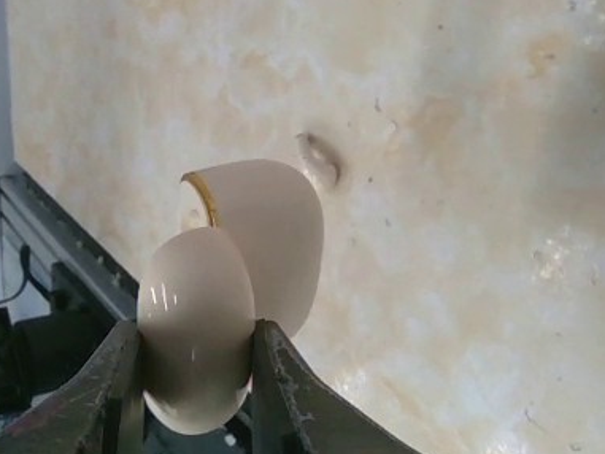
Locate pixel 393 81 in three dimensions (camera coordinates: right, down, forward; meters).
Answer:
(0.033, -0.055, 0.266)

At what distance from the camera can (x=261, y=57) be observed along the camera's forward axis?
0.330m

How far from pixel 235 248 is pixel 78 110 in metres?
0.442

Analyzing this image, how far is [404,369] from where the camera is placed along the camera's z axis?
0.284m

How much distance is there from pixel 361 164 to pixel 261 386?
17.5cm

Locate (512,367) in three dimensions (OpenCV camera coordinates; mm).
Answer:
(70, 48, 242)

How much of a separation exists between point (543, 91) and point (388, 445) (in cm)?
16.2

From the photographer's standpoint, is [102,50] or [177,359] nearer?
[177,359]

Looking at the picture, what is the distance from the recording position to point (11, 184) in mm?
740

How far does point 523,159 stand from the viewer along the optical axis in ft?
0.747

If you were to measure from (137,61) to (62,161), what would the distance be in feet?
0.612

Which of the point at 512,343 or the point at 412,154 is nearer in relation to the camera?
the point at 512,343

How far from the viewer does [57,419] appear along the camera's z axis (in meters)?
0.087

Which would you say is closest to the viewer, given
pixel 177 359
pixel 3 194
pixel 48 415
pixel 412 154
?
pixel 48 415

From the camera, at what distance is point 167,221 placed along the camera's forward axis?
43.4 centimetres

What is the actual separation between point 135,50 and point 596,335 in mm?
328

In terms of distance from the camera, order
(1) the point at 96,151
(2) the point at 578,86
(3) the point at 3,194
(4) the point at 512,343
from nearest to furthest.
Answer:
(2) the point at 578,86 → (4) the point at 512,343 → (1) the point at 96,151 → (3) the point at 3,194

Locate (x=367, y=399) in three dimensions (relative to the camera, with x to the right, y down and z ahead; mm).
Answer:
(27, 76, 305)

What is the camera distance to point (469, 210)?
9.72 inches

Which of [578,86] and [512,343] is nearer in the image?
[578,86]

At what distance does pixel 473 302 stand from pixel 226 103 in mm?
173

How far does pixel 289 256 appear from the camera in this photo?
153 mm

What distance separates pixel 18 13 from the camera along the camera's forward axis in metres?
0.618
